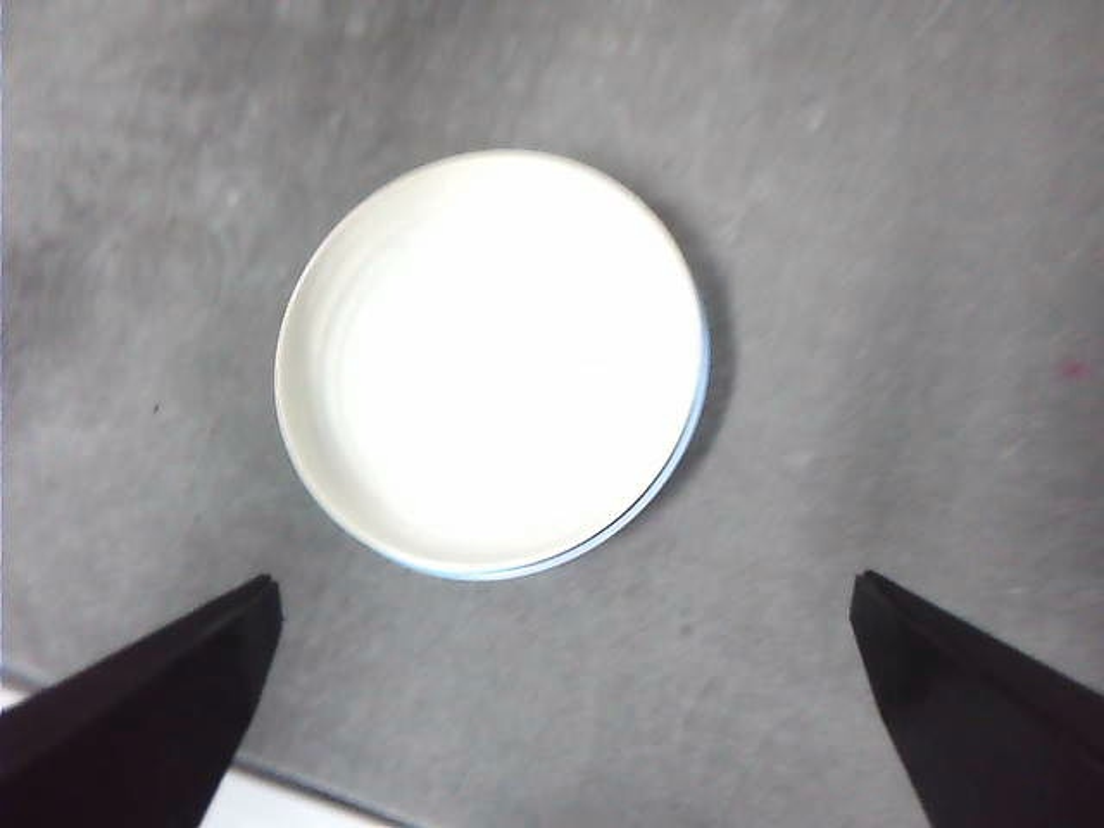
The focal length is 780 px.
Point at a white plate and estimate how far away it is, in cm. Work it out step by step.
Pixel: (487, 361)
Edge pixels: (312, 496), (669, 236)
Size in pixels = √((669 - 312)² + (496 - 236)²) = 442 px
Physical size ≈ 20.9 cm
Distance = focal length · physical size / size in pixels = 780 · 20.9 / 442 = 36.9 cm
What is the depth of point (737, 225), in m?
0.381
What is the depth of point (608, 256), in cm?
38.6
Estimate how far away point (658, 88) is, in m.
0.415
